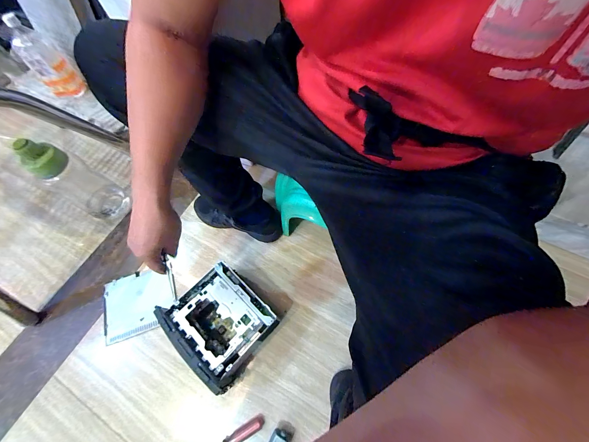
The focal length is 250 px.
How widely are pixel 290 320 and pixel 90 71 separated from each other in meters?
0.61

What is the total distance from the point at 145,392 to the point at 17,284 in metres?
0.47

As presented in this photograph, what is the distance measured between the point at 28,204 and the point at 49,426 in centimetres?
63.0

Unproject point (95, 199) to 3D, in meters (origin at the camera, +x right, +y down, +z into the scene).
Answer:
(-0.574, -0.061, 0.720)

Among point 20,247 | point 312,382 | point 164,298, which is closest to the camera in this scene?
point 312,382

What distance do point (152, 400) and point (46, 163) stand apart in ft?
1.84

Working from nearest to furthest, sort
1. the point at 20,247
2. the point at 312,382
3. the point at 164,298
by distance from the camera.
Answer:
1. the point at 312,382
2. the point at 164,298
3. the point at 20,247

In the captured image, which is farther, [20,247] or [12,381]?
[20,247]

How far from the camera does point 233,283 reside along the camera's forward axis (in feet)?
1.80

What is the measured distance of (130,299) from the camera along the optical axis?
25.22 inches

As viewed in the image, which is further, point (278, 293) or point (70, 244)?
point (70, 244)

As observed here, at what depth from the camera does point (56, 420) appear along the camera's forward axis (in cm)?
54.7

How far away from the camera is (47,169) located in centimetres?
54.1

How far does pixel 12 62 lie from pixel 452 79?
1722 mm

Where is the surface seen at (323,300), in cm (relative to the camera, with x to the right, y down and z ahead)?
(7.2, 19.6, 62.1)

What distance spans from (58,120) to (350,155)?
2.318 feet

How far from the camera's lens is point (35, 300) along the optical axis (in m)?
0.65

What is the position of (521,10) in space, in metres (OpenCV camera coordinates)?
(0.110, -0.103, 0.122)

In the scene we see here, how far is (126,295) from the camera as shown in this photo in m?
0.65

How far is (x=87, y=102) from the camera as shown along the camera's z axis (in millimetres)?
845

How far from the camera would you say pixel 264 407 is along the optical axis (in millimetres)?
540

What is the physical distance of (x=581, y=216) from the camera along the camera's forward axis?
0.55 m

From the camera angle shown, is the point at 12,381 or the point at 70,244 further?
the point at 70,244
